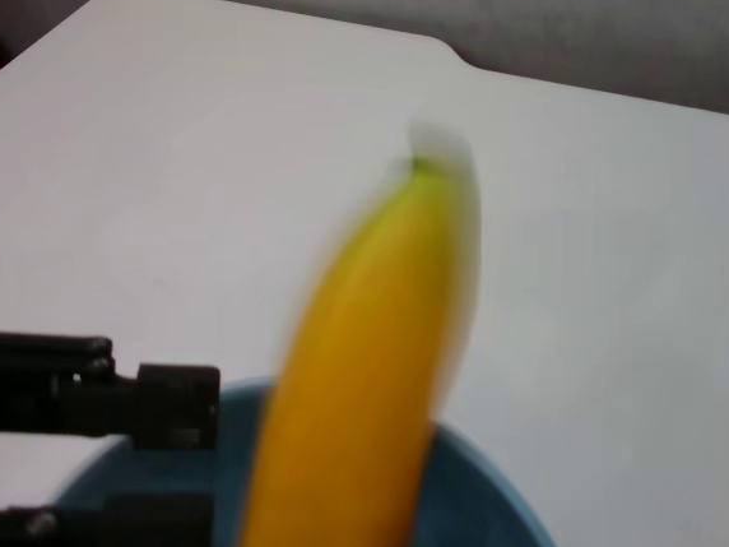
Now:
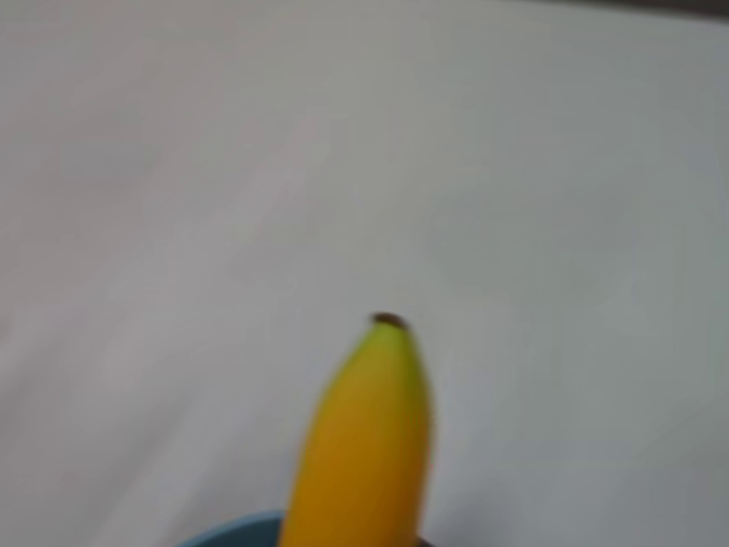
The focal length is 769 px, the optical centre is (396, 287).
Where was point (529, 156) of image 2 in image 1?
[669, 275]
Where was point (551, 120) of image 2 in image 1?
[691, 237]
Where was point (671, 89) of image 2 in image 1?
out of view
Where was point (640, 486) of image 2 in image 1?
out of view
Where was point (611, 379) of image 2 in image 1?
out of view
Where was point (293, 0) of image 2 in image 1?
[416, 89]
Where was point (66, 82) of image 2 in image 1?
[193, 163]
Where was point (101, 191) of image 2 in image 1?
[226, 282]
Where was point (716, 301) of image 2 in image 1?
out of view
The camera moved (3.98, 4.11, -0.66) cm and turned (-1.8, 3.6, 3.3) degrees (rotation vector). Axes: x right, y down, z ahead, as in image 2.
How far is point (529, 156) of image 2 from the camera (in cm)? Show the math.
Same point in image 1: (669, 275)
Lens distortion: small
With the camera's turn undone = (669, 275) rotated by (1.8, -3.6, -3.3) degrees = (614, 237)
Disparity in x = 614 - 529 = 85 px
Pixels from centre = 614 - 396 = 218 px
Depth = (focal length * move right - pixels from centre * move ahead) / disparity = (769 * 3.98 - 218 * (-0.66)) / 85 = (3060.62 - (-143.88)) / 85 = 3204.5 / 85 = 37.7 cm
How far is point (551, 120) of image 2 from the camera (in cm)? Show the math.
Same point in image 1: (691, 237)
Lens distortion: small
With the camera's turn undone = (691, 237) rotated by (1.8, -3.6, -3.3) degrees = (634, 199)
Disparity in x = 634 - 551 = 83 px
Pixels from centre = 634 - 396 = 238 px
Depth = (focal length * move right - pixels from centre * move ahead) / disparity = (769 * 3.98 - 238 * (-0.66)) / 83 = (3060.62 - (-157.08)) / 83 = 3217.7 / 83 = 38.8 cm
